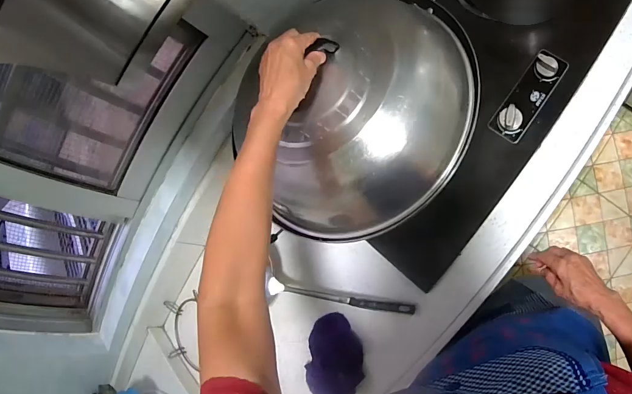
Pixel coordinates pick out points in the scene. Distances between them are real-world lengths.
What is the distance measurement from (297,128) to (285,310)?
0.43 meters

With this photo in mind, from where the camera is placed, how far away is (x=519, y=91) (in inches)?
22.05

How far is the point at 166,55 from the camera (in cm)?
80.4

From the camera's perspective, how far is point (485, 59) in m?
0.72

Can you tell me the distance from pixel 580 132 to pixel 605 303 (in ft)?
0.97

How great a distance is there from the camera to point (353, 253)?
0.71 metres

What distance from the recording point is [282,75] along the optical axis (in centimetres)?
39.1

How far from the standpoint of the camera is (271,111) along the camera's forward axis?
0.38m

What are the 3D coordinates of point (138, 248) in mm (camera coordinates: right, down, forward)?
(-445, 134, 849)

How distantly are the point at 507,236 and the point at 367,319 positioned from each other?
299mm

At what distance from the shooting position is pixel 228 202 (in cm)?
35.7

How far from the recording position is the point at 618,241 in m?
0.98

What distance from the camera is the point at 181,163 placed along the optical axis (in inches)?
31.40

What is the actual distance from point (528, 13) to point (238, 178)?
68.1 centimetres

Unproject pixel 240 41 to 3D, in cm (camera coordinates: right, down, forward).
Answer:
(-16.7, -30.3, 70.6)

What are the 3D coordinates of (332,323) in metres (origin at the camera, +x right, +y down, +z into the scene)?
(0.020, 0.240, 0.686)

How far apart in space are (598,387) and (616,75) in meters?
0.56
